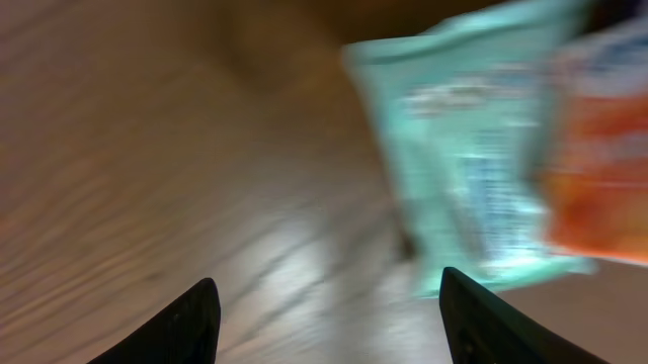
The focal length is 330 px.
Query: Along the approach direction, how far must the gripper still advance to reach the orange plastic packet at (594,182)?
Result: 1.7 in
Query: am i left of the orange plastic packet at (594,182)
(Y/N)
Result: Y
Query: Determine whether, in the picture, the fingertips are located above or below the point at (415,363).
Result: above
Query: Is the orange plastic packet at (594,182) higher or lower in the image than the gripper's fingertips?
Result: higher
